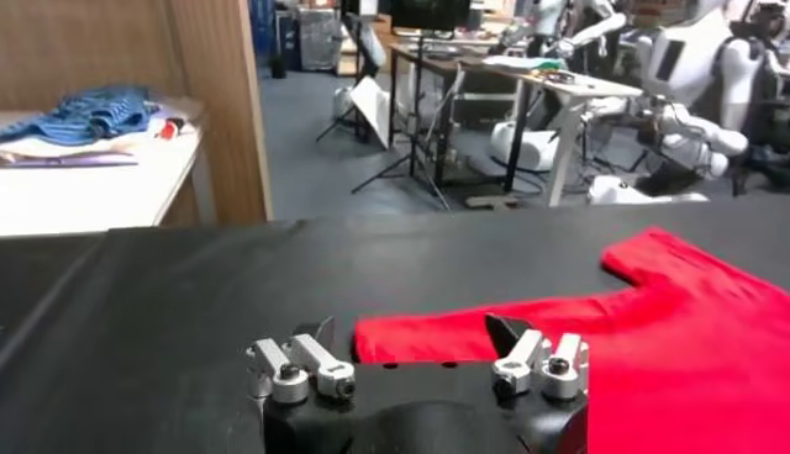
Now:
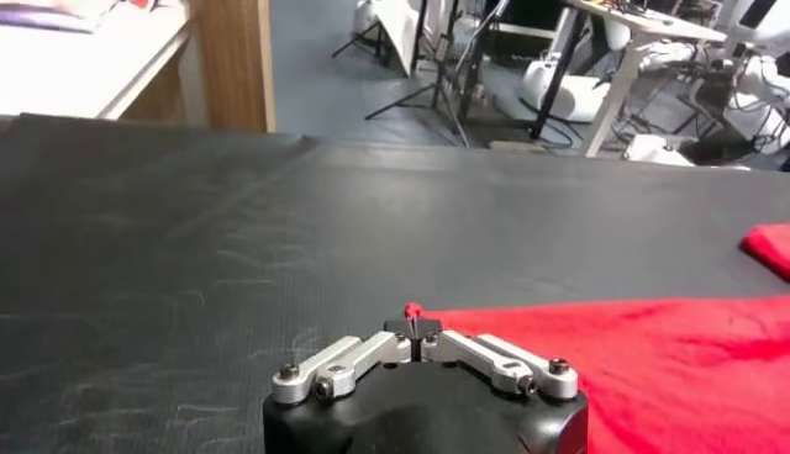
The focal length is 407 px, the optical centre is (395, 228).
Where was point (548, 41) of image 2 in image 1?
[510, 102]
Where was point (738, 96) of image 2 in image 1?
[666, 136]
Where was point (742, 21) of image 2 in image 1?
[657, 76]
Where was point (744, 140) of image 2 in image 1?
[688, 170]
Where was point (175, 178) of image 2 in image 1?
[214, 261]
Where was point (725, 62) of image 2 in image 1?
[644, 112]
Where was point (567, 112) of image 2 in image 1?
[534, 164]
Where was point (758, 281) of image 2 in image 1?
[610, 282]
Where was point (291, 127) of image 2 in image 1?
[287, 211]
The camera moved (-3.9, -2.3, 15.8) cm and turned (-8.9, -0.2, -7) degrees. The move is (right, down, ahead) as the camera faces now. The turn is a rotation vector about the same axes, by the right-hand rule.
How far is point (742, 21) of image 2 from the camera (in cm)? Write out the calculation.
Match in image 1: (657, 76)
Lens distortion: small
Without the rotation = (657, 76) rotated by (8.9, 0.2, 7) degrees = (699, 35)
Disparity in x = 699 − 742 = -43 px
Pixels from centre = 699 − 395 = 304 px
Depth = (focal length × move right − pixels from centre × move ahead) ÷ disparity = (407 × (-3.9) − 304 × 15.8) ÷ (-43) = (-1587.3 − 4803.2) ÷ (-43) = -6390.5 ÷ (-43) = 148.6 cm
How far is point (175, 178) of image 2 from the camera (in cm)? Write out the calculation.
Match in image 1: (214, 261)
Lens distortion: small
Without the rotation = (214, 261) rotated by (8.9, 0.2, 7) degrees = (216, 176)
Disparity in x = 216 − 175 = 41 px
Pixels from centre = 216 − 395 = -179 px
Depth = (focal length × move right − pixels from centre × move ahead) ÷ disparity = (407 × (-3.9) − (-179) × 15.8) ÷ 41 = (-1587.3 − (-2828.2)) ÷ 41 = 1240.9 ÷ 41 = 30.3 cm
